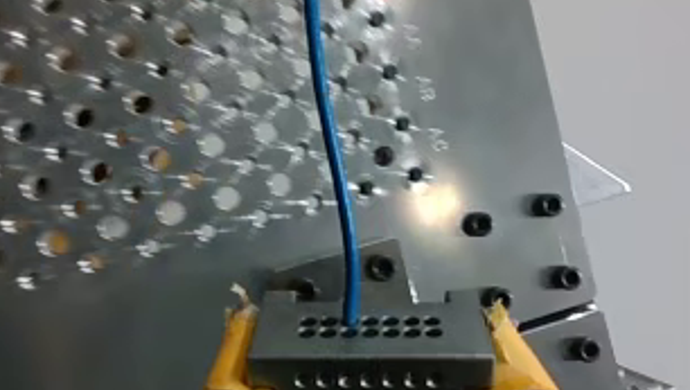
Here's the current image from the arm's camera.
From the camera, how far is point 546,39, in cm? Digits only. 29.2
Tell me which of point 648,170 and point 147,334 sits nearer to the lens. point 147,334
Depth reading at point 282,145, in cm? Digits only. 25.0
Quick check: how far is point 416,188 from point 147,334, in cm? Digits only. 11.2
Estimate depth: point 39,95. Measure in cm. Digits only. 23.7
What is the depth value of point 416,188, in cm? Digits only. 25.9
